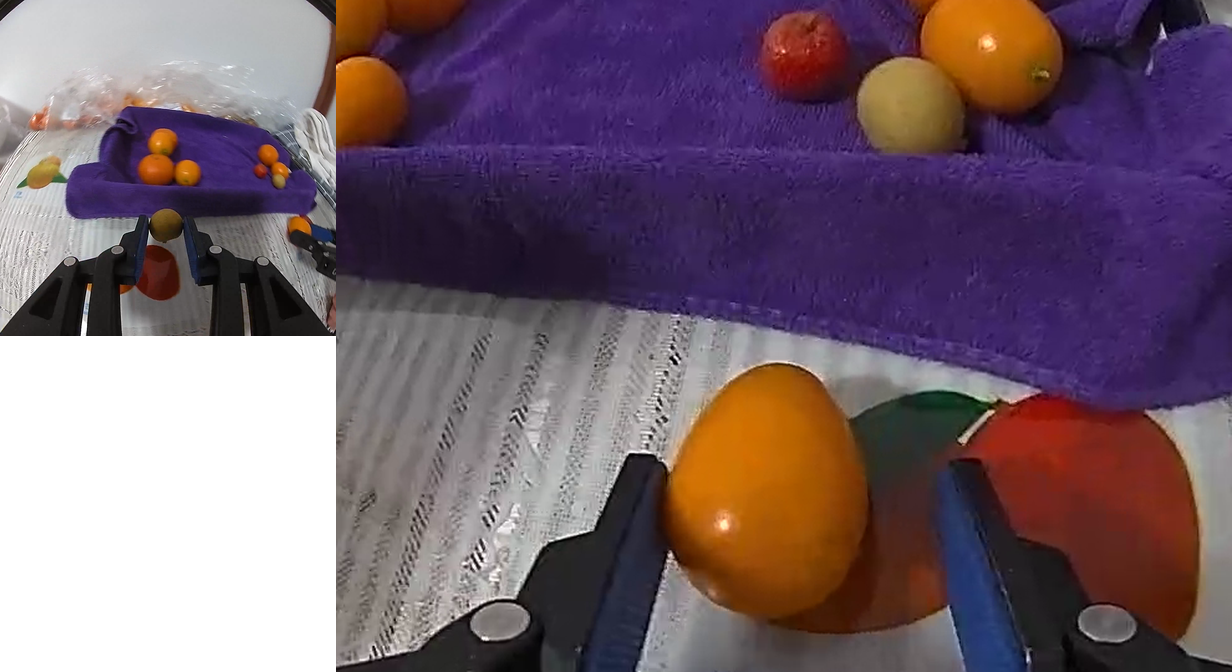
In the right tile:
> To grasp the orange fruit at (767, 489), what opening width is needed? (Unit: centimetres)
3.2 centimetres
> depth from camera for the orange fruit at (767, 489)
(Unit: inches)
4.1 inches
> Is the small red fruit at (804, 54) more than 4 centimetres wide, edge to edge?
nope
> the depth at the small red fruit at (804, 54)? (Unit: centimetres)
18.3 centimetres
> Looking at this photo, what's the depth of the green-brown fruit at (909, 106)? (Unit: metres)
0.161 metres
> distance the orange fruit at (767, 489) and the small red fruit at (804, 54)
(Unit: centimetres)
11.6 centimetres
